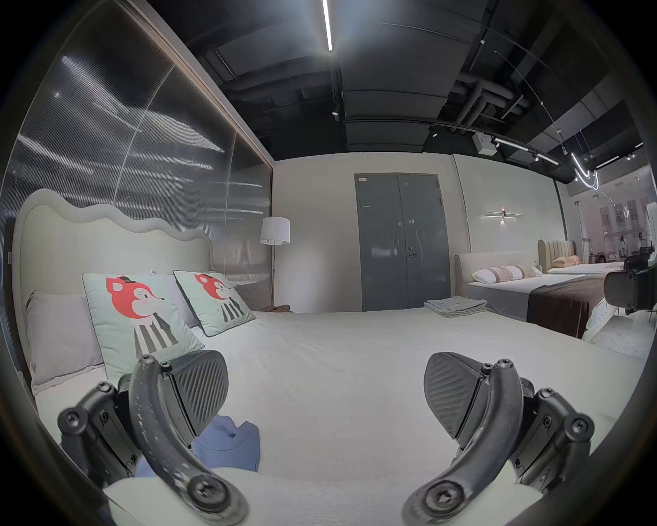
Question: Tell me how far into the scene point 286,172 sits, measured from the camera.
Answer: Approx. 10.0 feet.

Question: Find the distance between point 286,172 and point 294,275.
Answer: Approx. 5.8 feet.

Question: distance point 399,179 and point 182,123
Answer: Approx. 9.8 feet.

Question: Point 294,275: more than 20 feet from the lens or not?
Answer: No.

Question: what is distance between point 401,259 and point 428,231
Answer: Approx. 2.1 feet.

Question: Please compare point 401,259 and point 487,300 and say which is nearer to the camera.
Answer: Point 487,300.

